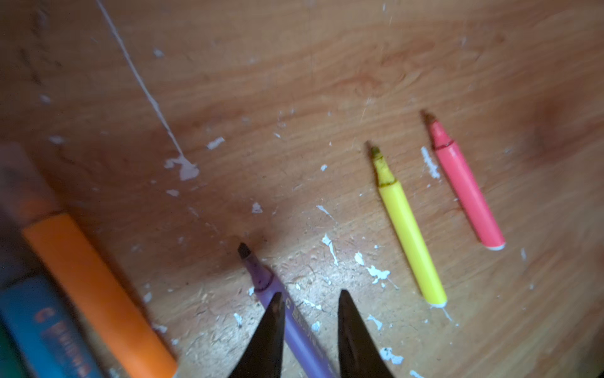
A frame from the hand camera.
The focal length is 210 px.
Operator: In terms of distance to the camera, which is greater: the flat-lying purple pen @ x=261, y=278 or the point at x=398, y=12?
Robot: the point at x=398, y=12
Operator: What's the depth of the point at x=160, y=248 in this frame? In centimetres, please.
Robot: roughly 11.6 centimetres
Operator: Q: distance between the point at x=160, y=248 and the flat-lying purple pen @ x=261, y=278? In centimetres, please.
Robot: roughly 5.7 centimetres
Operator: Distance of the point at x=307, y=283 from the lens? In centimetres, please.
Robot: roughly 14.1 centimetres
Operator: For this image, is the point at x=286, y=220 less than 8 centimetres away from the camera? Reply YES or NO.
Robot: NO
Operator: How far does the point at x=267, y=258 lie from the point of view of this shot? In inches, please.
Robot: roughly 5.3 inches
